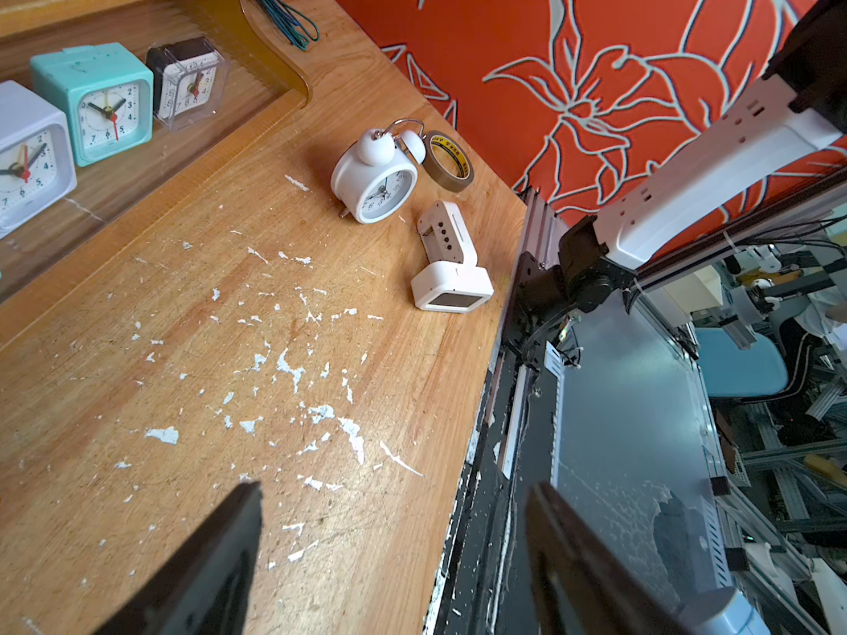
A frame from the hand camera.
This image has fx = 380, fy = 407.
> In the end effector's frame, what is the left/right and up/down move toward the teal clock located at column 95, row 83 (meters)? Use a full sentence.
The alignment correction needed for the teal clock located at column 95, row 83 in the tool frame is 0.182 m to the left and 0.084 m up.
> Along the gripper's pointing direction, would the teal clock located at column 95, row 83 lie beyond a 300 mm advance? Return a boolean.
false
